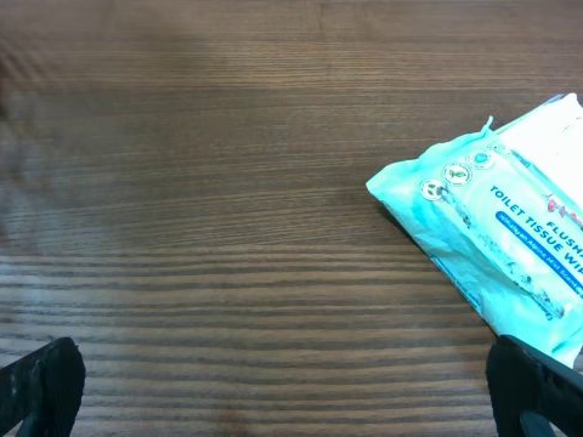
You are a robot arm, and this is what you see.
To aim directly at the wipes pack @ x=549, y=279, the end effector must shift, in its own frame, down.
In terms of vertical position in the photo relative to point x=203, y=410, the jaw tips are further up.
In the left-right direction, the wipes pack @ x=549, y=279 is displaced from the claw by 118 millimetres to the right.
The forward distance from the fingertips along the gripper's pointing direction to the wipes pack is 74 millimetres.
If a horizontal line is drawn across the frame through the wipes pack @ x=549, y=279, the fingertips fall below it.
